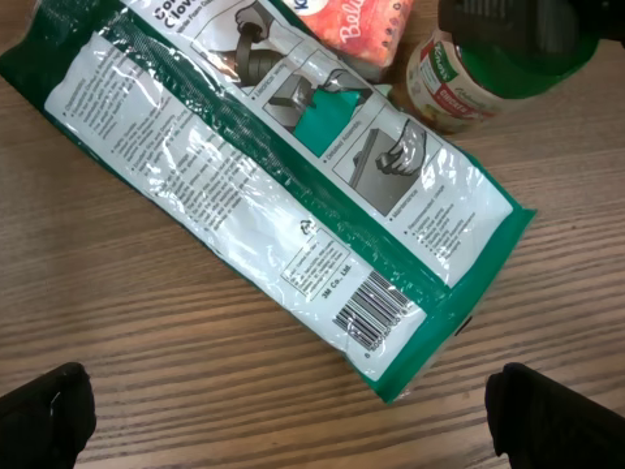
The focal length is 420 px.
Question: Which of the gripper's sides, right or left, faces the barcode from the wrist camera's view?
Answer: right

Question: With a gradient filter shading the upper part of the frame, which of the barcode or the green packet at (361, 219) receives heavier shading?
Answer: the green packet

